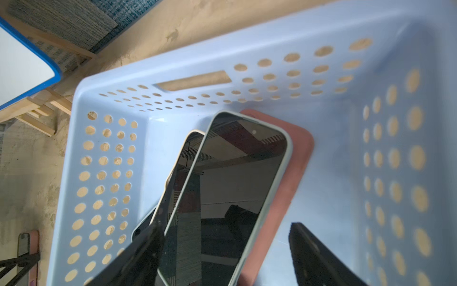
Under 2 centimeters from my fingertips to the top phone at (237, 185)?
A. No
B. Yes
A.
